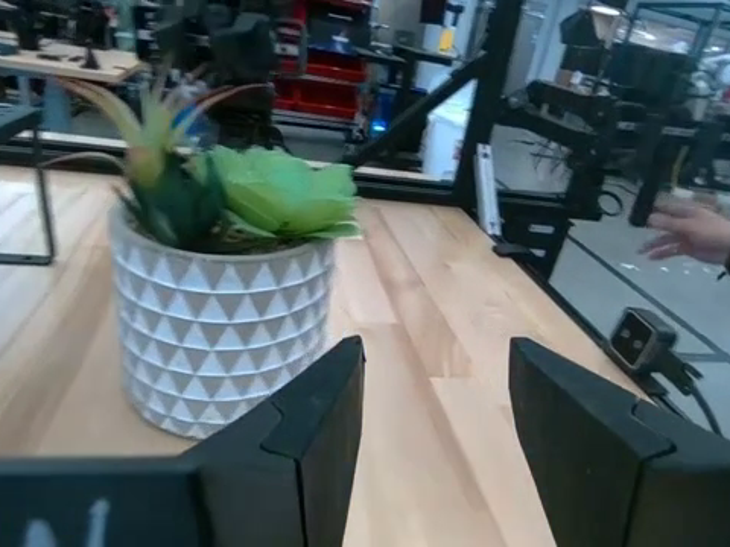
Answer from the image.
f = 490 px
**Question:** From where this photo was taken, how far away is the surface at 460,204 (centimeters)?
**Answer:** 81.8

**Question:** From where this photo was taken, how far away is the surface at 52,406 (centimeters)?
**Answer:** 31.2

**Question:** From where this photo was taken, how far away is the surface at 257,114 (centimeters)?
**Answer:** 72.4

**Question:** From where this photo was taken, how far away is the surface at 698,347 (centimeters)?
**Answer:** 227.1

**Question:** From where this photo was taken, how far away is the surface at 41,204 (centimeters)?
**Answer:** 44.3

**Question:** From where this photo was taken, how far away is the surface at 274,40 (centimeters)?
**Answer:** 52.8

